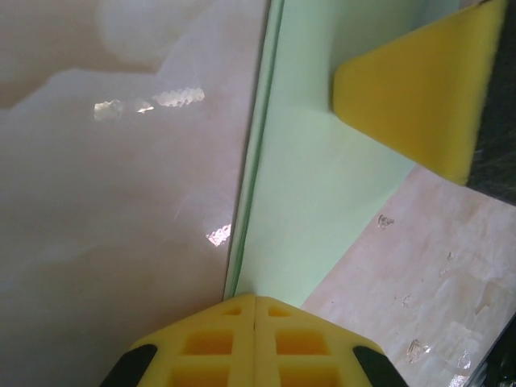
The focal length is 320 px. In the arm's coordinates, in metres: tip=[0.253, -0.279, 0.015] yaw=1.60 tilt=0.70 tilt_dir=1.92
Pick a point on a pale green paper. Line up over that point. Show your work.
Pale green paper: at (325, 177)
Spot straight below the gripper: (250, 308)
Gap right in the image: about 0.029 m
Gap up in the image: about 0.037 m
Image right, in the arm's axes = (cos(yaw), sin(yaw)) = (cos(1.60), sin(1.60)) = (-0.029, 1.000)
Image up, in the arm's axes = (-sin(yaw), cos(yaw)) = (-1.000, -0.029)
Move = gap right * image right + gap up * image up = 0.029 * (-0.029, 1.000) + 0.037 * (-1.000, -0.029) = (-0.038, 0.028) m
Goal = tip + move = (0.253, -0.279) + (-0.038, 0.028) = (0.215, -0.251) m
Distance to move = sqrt((-0.038)^2 + 0.028^2) = 0.047 m
Lined up already (within 0.02 m)? 0.047 >= 0.02, so no
